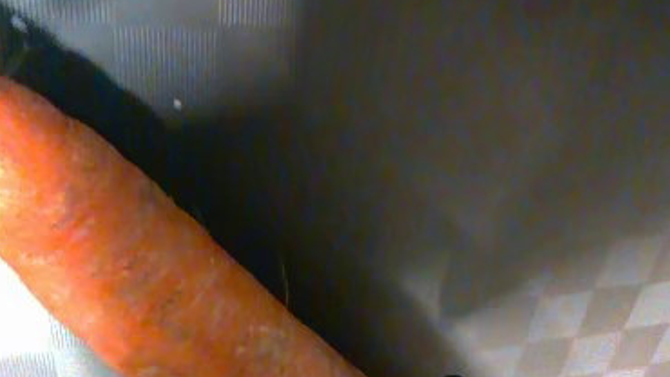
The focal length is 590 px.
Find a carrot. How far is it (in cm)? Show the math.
Pixel: (118, 261)
Endpoints: (108, 363), (215, 242)
Size in the image = sqrt((215 - 108)^2 + (363 - 242)^2) = 162 px
Real size: about 2.1 cm
Distance from the camera = focal length * real size / size in the image = 590 * 2.1 / 162 = 7.6 cm
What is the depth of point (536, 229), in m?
0.105
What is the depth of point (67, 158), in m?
0.067
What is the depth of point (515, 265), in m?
0.108
